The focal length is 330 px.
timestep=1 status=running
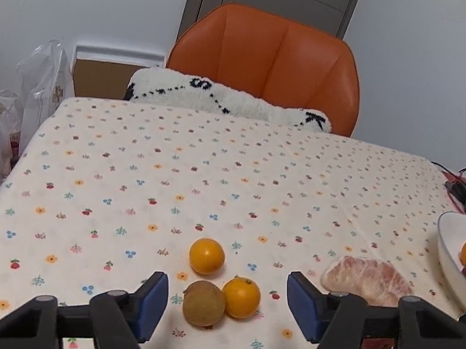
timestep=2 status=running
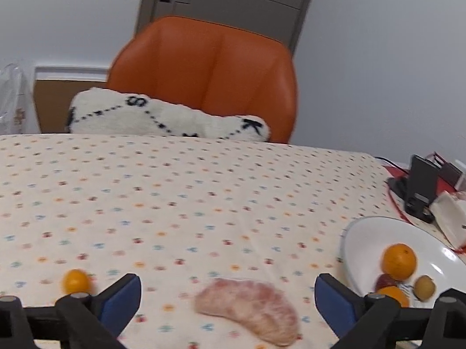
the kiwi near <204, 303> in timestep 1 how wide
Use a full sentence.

The kiwi near <204, 303> in timestep 1 is approximately 2.5 cm in width.

